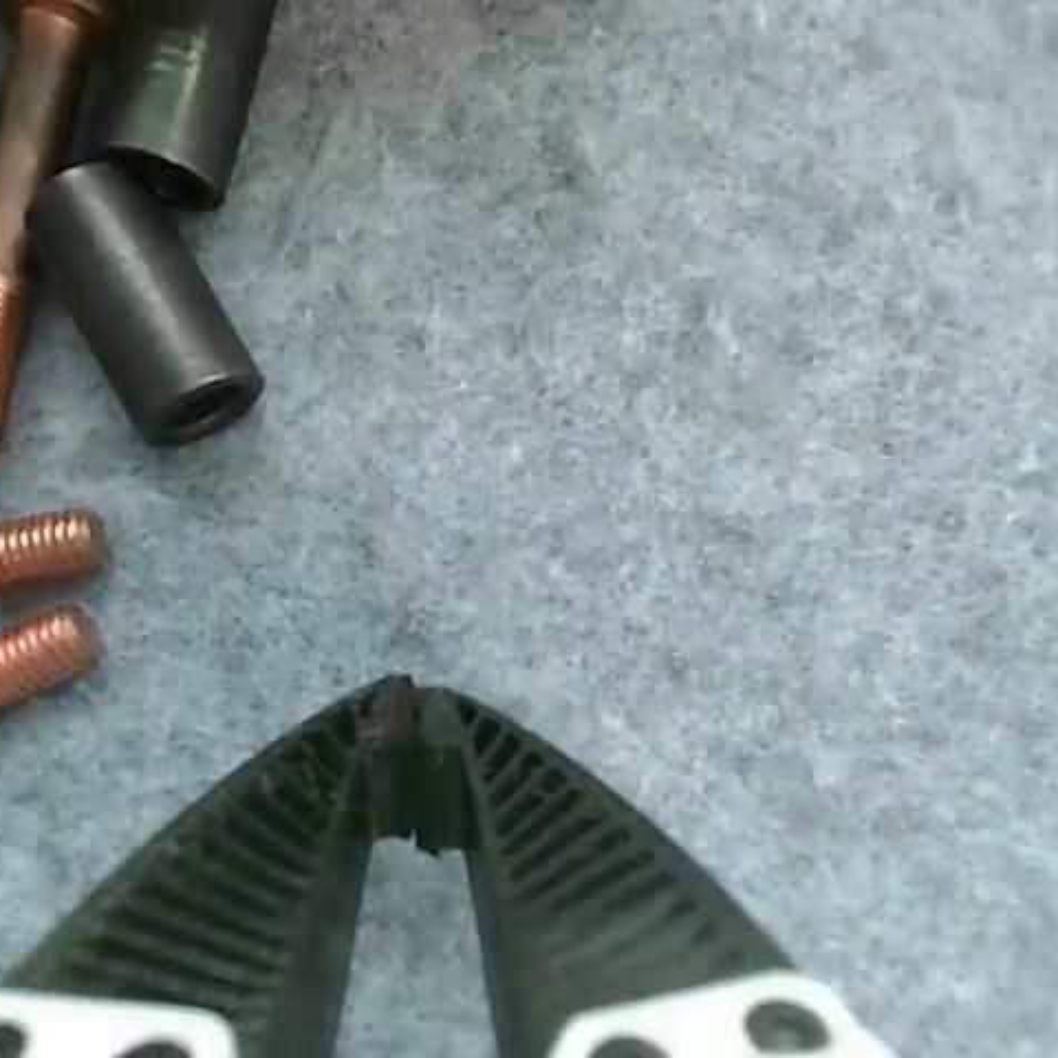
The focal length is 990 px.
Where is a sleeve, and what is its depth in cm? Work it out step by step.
Position in the image: (146, 298)
Edge pixels: (68, 168), (214, 430)
Span in pixels = √((214 - 68)² + (430 - 168)²) = 300 px
Actual span ≈ 4.0 cm
Depth = focal length · actual span / span in pixels = 990 · 4.0 / 300 = 13.2 cm
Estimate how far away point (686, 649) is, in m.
0.138
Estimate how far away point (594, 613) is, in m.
0.139
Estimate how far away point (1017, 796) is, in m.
0.135
